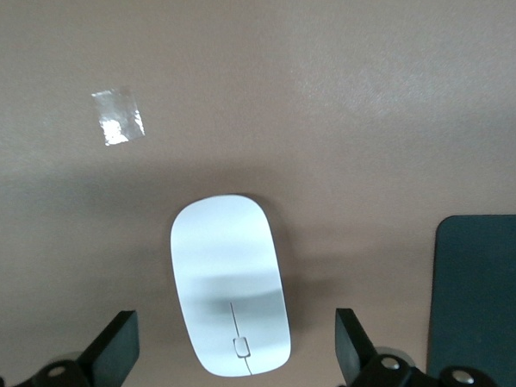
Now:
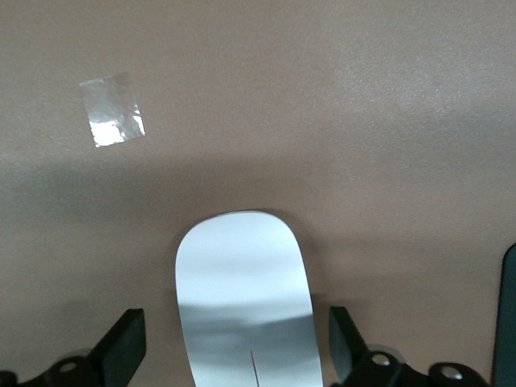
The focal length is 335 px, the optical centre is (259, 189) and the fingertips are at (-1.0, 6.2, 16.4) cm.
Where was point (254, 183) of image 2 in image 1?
[233, 172]
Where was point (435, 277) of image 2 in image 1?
[382, 249]
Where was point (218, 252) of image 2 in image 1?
[204, 228]
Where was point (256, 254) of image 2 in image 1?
[235, 230]
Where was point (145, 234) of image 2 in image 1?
[145, 215]
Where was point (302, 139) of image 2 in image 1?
[271, 136]
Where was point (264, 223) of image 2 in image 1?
[241, 205]
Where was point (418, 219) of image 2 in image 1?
[366, 200]
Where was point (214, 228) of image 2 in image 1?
[201, 210]
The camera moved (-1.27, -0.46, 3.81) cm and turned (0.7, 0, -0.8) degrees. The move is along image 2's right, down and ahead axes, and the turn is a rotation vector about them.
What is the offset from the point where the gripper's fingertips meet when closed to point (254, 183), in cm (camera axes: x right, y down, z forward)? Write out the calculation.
Same point in image 1: (233, 172)
Lens distortion: small
With the camera's turn undone = (233, 172) rotated by (-0.7, 0, 0.8) degrees = (233, 176)
Disparity in x = 233 - 254 = -21 px
Pixels from centre = 233 - 259 = -26 px
Depth = (focal length * move right - pixels from centre * move ahead) / disparity = (335 * (-1.27) - (-26) * 3.81) / (-21) = (-425.45 - (-99.06)) / (-21) = -326.39 / (-21) = 15.5 cm
Right of the camera = (x - centre x) * depth / focal length = (254 - 259) * 15.5 / 335 = -0.2 cm
Down from the camera = (y - centre y) * depth / focal length = (183 - 189) * 15.5 / 335 = -0.3 cm
Offset = (right, down, depth) - fingertips = (-0.2, -0.3, 15.5) - (-1.0, 6.2, 16.4) = (0.8, -6.5, -0.9) cm
Would the fingertips close on that exact spot? no
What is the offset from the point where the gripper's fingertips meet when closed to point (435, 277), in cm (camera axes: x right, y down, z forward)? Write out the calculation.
Same point in image 1: (382, 249)
Lens distortion: small
With the camera's turn undone = (382, 249) rotated by (-0.7, 0, 0.8) degrees = (381, 255)
Disparity in x = 381 - 435 = -54 px
Pixels from centre = 381 - 259 = 122 px
Depth = (focal length * move right - pixels from centre * move ahead) / disparity = (335 * (-1.27) - 122 * 3.81) / (-54) = (-425.45 - 464.82) / (-54) = -890.27 / (-54) = 16.5 cm
Right of the camera = (x - centre x) * depth / focal length = (435 - 259) * 16.5 / 335 = 8.7 cm
Down from the camera = (y - centre y) * depth / focal length = (277 - 189) * 16.5 / 335 = 4.3 cm
Offset = (right, down, depth) - fingertips = (8.7, 4.3, 16.5) - (-1.0, 6.2, 16.4) = (9.7, -1.9, 0.1) cm
Would the fingertips close on that exact spot? no
